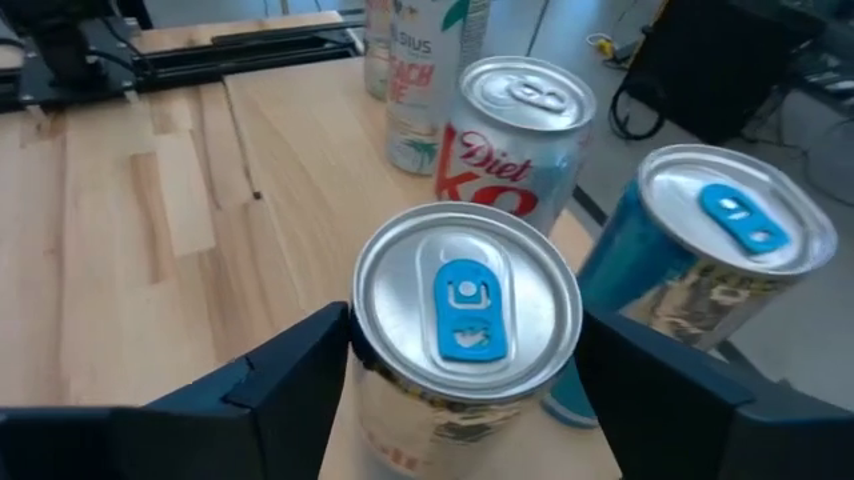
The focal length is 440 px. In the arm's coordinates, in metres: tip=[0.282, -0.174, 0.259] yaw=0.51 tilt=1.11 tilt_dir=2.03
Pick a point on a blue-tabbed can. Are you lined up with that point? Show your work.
Blue-tabbed can: pixel (466, 350)
Going straight down, the gripper lands at: (465, 316)
Error right in the image ≈ -0.004 m
Error up in the image ≈ -0.018 m
Image right, in the arm's axes = (cos(yaw), sin(yaw)) = (cos(0.51), sin(0.51)) = (0.873, 0.488)
Image up, in the arm's axes = (-sin(yaw), cos(yaw)) = (-0.488, 0.873)
Move = error right · image right + error up · image up = -0.004 · (0.873, 0.488) + (-0.018) · (-0.488, 0.873) = (0.005, -0.018) m
New position = tip + move = (0.282, -0.174) + (0.005, -0.018) = (0.287, -0.192) m
Length of the move = √(0.005² + (-0.018)²) = 0.019 m
Lined up (within 0.02 m)? 0.019 < 0.02, so yes
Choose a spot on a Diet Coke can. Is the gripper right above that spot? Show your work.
Diet Coke can: pixel (514, 139)
Going straight down, the gripper lands at: (465, 316)
Error right in the image ≈ 0.022 m
Error up in the image ≈ 0.079 m
Image right, in the arm's axes = (cos(yaw), sin(yaw)) = (cos(0.51), sin(0.51)) = (0.873, 0.488)
Image up, in the arm's axes = (-sin(yaw), cos(yaw)) = (-0.488, 0.873)
Move = error right · image right + error up · image up = 0.022 · (0.873, 0.488) + 0.079 · (-0.488, 0.873) = (-0.019, 0.080) m
New position = tip + move = (0.282, -0.174) + (-0.019, 0.080) = (0.263, -0.094) m
Length of the move = √((-0.019)² + 0.080²) = 0.082 m
Lined up (within 0.02 m)? 0.082 ≥ 0.02, so no
